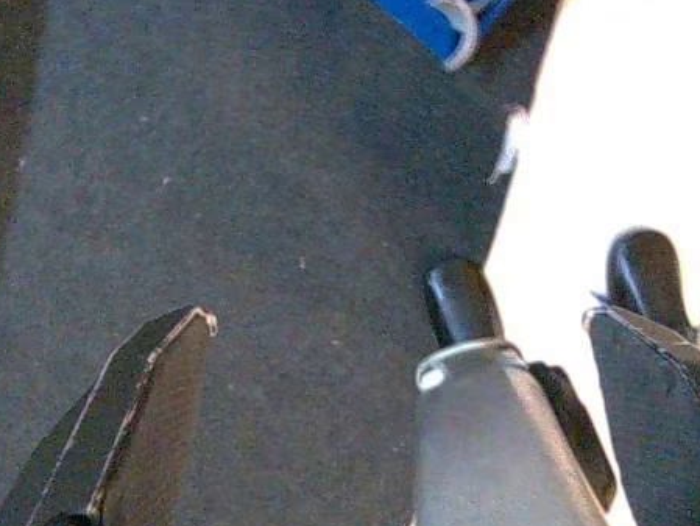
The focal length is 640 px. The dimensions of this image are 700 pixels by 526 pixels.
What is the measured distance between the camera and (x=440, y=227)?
2.197 ft

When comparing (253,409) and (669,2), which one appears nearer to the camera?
(669,2)

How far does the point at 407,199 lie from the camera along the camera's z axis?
2.194 ft

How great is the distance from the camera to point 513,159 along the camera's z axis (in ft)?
2.138

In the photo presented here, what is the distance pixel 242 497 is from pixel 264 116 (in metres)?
0.434

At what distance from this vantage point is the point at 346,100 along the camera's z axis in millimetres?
660

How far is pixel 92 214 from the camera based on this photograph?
71.7 cm

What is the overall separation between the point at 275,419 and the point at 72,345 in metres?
0.251

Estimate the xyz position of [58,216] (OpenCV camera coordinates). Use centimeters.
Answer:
(-33.0, -5.3, 72.3)

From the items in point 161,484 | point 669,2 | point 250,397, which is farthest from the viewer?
point 250,397

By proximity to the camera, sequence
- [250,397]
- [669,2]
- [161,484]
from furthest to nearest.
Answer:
[250,397] → [669,2] → [161,484]

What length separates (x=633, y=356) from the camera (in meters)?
0.096

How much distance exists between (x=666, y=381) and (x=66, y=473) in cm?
7.5

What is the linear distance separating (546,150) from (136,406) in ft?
2.059

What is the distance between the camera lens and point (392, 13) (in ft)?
2.086

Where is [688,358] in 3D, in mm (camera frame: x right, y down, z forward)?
(45, 13, 84)

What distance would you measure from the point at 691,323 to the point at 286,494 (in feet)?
1.569

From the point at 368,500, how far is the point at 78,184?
481 mm

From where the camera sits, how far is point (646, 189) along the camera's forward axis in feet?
2.122

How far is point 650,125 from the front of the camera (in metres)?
0.637

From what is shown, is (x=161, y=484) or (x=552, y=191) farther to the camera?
(x=552, y=191)

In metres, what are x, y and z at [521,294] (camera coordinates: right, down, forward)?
(0.182, 0.033, 0.673)

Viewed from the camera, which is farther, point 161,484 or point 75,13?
point 75,13
